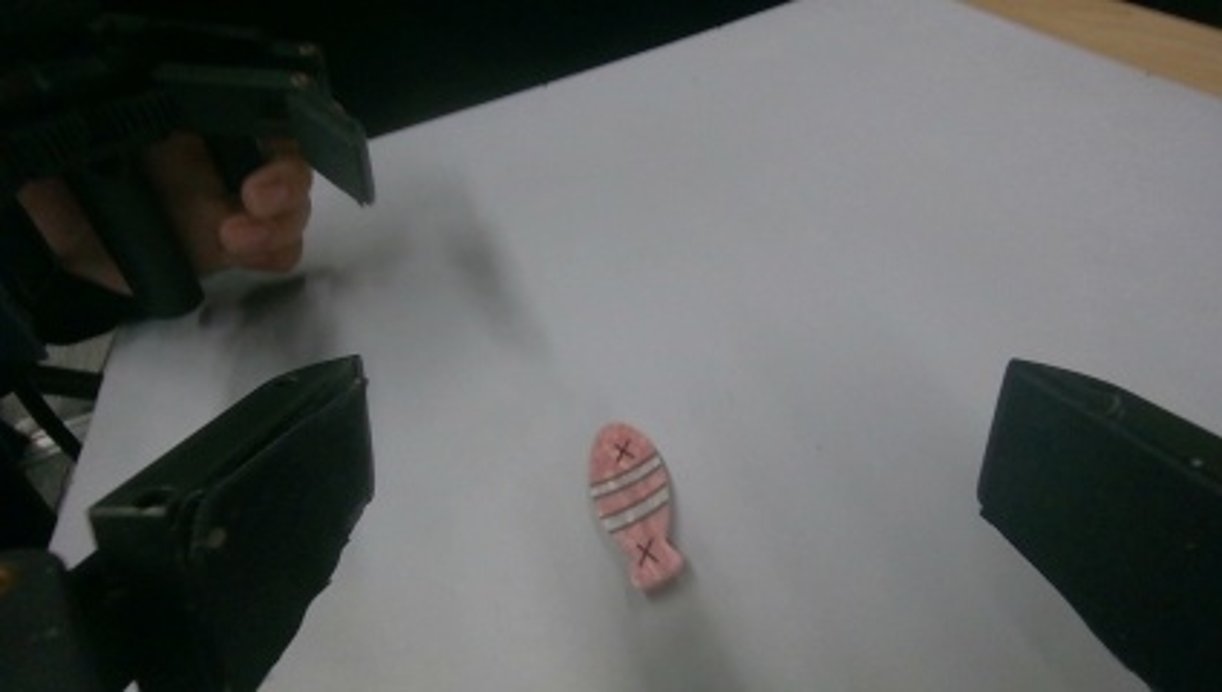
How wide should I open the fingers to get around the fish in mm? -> about 23 millimeters
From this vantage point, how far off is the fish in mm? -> about 195 millimeters
